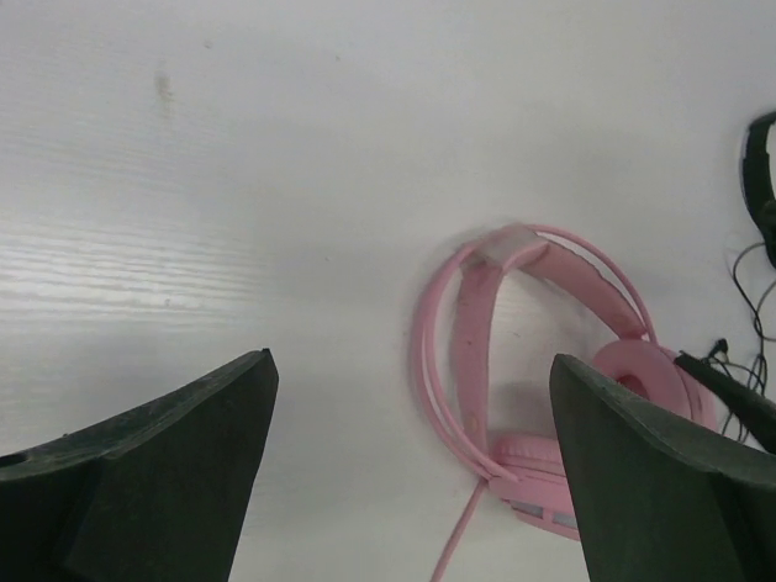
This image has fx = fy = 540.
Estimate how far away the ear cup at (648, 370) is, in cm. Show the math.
Physical span: about 6.4 cm
Edge pixels: (606, 346), (687, 393)
Span in the image = sqrt((687 - 606)^2 + (393 - 346)^2) = 94 px
Distance = focal length * physical span / span in the image = 540 * 6.4 / 94 = 36.8 cm
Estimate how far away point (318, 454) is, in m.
0.314
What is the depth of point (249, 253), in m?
0.298
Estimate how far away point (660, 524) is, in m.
0.078
